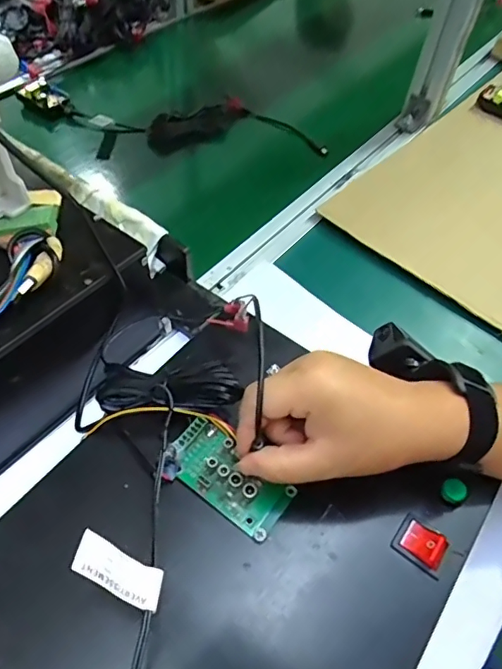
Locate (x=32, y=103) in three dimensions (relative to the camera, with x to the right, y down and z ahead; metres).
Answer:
(-0.273, -0.288, 0.637)

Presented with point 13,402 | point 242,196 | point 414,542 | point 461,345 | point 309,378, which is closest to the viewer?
point 309,378

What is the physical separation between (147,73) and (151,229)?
537 mm

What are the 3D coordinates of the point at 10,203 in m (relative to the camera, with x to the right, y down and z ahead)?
(-0.165, -0.090, 0.350)

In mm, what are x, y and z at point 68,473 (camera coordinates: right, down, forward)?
(-113, 86, 316)

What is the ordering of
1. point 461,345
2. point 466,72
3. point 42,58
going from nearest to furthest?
point 461,345 → point 42,58 → point 466,72

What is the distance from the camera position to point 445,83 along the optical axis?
26.21 inches

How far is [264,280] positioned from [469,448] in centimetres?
25.9

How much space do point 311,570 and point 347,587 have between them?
0.021 m

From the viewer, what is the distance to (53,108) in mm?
645

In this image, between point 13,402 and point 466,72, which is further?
point 466,72

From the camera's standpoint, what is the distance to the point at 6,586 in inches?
11.18

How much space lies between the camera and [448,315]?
48.8 centimetres

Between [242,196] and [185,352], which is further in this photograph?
[242,196]

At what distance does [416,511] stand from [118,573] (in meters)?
0.186

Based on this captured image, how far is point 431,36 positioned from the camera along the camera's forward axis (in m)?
0.657

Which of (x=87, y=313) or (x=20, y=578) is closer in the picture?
(x=20, y=578)

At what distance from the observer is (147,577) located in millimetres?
235

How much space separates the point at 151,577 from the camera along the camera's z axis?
23.6 centimetres

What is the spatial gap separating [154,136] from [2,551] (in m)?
0.487

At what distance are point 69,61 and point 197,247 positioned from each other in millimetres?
356

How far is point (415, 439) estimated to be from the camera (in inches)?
10.92

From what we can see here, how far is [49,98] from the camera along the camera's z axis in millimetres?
644
